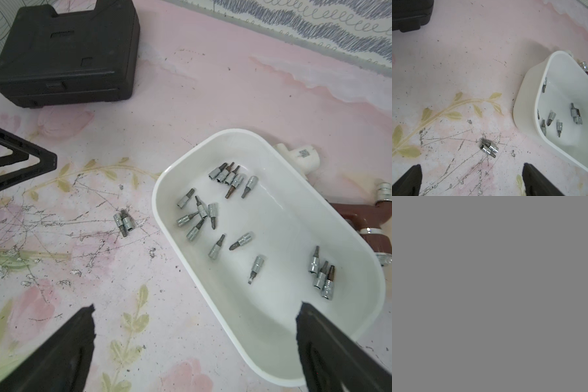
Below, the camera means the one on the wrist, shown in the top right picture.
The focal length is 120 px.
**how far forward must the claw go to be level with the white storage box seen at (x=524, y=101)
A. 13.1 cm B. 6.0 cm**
A.

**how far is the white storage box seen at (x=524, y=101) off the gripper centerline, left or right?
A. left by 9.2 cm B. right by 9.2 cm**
B.

